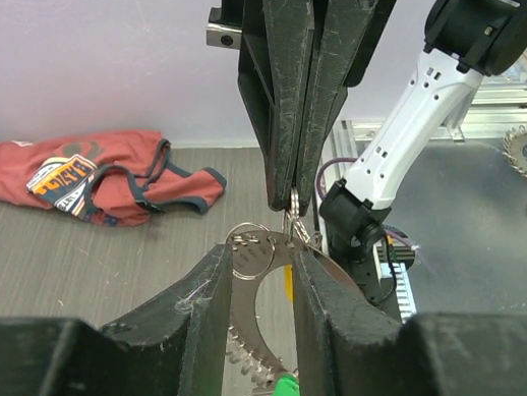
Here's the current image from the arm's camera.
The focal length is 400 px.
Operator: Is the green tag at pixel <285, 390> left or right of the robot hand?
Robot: Right.
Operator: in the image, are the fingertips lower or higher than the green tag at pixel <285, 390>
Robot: Higher.
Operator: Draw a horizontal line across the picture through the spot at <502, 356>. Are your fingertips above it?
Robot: Yes.
